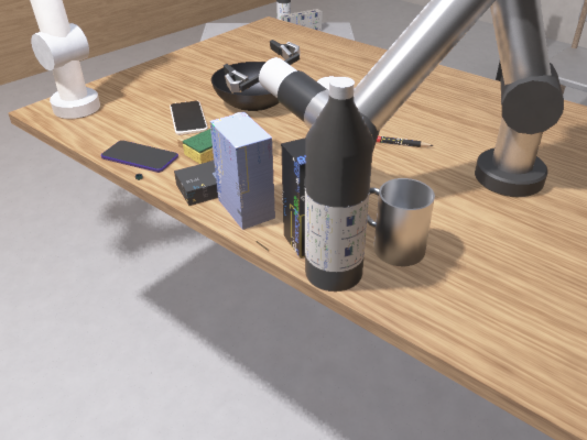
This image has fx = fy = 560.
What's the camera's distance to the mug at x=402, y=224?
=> about 82.2 centimeters
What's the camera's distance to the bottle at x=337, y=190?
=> about 71.9 centimeters
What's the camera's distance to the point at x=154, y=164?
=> about 109.7 centimeters
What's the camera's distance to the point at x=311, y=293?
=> about 85.4 centimeters
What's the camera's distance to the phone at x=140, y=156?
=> about 112.0 centimeters
